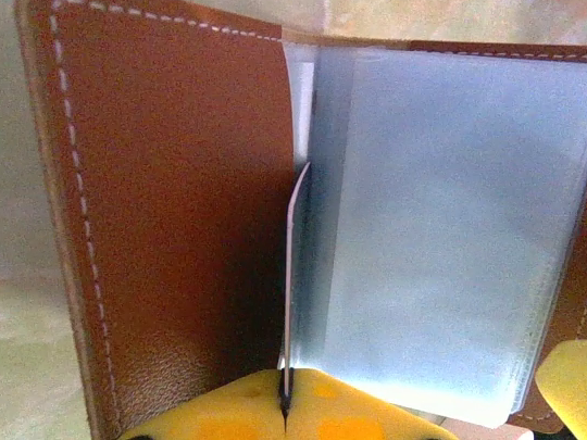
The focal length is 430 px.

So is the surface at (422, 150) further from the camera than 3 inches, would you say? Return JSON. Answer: {"estimate": true}
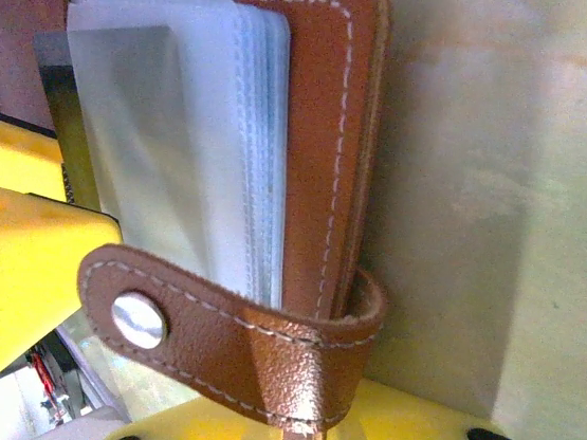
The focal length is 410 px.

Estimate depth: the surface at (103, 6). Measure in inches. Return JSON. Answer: {"estimate_in": 3.2}
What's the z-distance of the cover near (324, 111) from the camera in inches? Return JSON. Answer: {"estimate_in": 2.3}
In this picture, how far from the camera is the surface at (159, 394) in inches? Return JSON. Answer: {"estimate_in": 7.1}
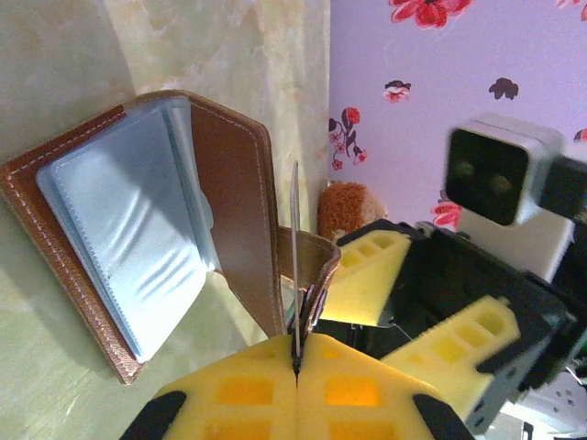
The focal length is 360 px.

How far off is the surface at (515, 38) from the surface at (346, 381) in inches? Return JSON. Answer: {"estimate_in": 25.2}
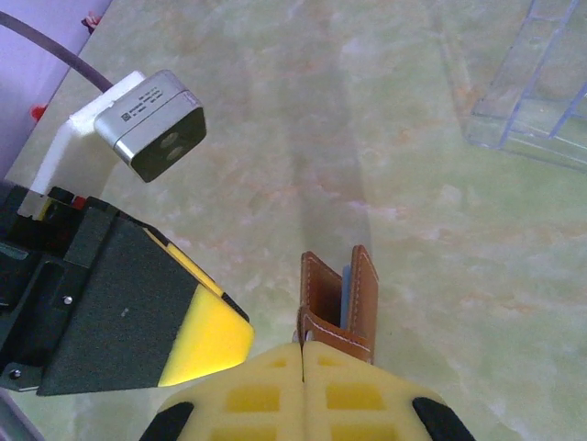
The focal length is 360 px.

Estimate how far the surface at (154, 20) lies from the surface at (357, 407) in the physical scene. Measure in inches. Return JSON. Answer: {"estimate_in": 22.1}
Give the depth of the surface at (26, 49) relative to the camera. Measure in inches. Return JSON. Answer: {"estimate_in": 20.7}
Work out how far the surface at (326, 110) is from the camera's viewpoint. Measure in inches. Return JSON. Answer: {"estimate_in": 11.4}
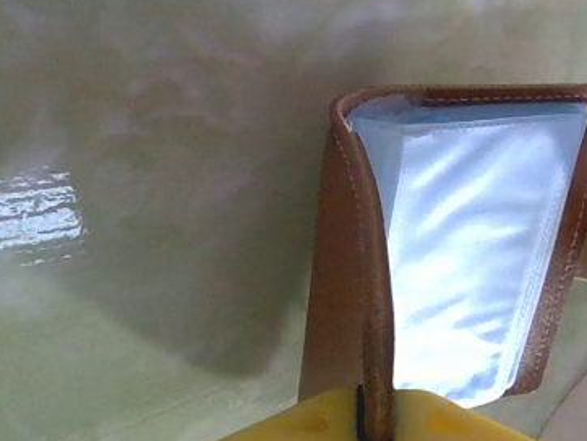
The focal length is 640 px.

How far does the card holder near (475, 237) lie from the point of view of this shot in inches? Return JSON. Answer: {"estimate_in": 6.0}
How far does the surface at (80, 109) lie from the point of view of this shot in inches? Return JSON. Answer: {"estimate_in": 4.7}
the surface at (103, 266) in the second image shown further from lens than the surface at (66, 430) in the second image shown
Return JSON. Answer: {"estimate": false}
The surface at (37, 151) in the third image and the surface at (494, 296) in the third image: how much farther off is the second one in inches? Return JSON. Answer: {"estimate_in": 1.8}
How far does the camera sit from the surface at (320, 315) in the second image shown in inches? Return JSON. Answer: {"estimate_in": 2.7}
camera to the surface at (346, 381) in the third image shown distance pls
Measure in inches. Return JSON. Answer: {"estimate_in": 2.7}
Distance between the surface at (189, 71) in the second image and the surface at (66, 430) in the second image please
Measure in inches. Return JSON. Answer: {"estimate_in": 9.9}
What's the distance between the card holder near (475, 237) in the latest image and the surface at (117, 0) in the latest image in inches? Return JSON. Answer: {"estimate_in": 3.7}
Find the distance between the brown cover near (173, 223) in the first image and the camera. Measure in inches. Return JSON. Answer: {"estimate_in": 3.3}
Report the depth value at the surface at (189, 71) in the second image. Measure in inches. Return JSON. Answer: {"estimate_in": 2.7}
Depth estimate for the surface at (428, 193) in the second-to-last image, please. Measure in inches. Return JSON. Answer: {"estimate_in": 8.9}
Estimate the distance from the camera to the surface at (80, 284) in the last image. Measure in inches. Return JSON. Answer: {"estimate_in": 5.4}
